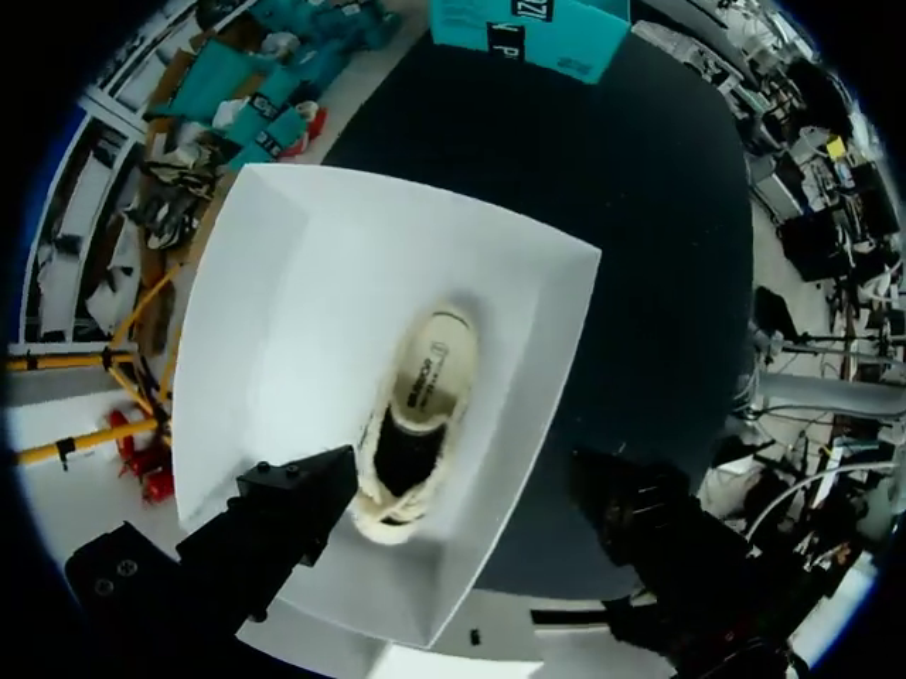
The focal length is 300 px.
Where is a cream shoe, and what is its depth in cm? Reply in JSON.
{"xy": [414, 426], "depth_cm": 23.8}
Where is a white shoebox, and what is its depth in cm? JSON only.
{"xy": [285, 283], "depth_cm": 30.8}
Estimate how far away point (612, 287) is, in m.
0.318
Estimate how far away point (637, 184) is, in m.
0.317
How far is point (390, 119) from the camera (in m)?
0.309
